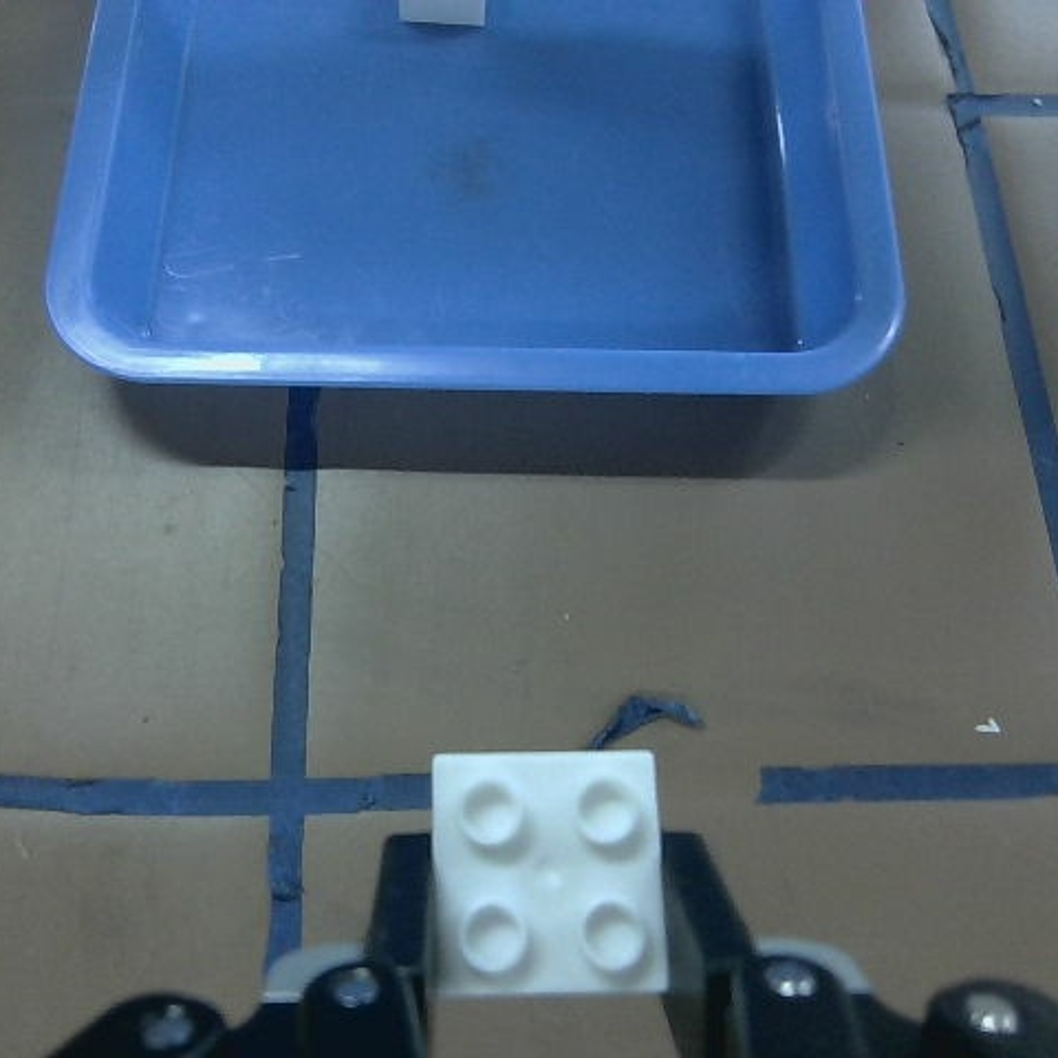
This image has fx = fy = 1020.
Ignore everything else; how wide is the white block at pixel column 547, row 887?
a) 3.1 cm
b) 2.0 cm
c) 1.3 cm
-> a)
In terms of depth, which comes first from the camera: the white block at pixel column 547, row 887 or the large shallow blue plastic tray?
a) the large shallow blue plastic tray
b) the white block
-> b)
